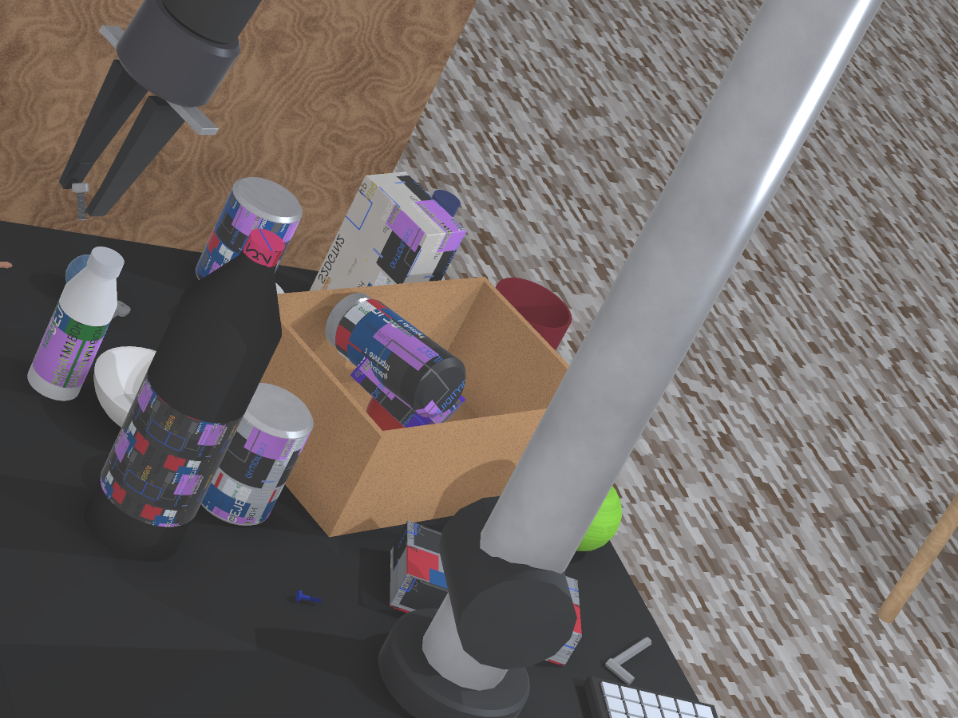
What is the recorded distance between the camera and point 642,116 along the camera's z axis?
5.158m

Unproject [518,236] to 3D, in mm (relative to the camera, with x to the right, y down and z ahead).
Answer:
(68, -212, 4522)

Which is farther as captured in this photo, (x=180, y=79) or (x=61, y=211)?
(x=61, y=211)

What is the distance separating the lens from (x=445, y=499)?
244.0cm

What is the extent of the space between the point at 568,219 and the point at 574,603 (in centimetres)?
233.6

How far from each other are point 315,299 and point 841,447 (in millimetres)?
2114

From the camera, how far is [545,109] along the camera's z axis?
4.988 meters

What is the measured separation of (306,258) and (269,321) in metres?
0.970

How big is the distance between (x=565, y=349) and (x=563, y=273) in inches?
9.80

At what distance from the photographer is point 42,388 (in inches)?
92.13

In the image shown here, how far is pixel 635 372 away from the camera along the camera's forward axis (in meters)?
2.034

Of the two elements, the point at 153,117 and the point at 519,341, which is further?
the point at 519,341

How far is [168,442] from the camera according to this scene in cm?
214.7

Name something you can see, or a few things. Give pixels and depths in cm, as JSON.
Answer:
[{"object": "bolt", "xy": [81, 191], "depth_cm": 190.0}, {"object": "hex key", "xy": [624, 657], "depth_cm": 238.9}]

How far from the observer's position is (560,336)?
2621 mm

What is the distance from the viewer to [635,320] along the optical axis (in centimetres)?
201.6

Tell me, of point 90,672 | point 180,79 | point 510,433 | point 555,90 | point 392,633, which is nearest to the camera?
point 180,79

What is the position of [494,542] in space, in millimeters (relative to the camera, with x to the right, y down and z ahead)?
(13, 150, 2145)
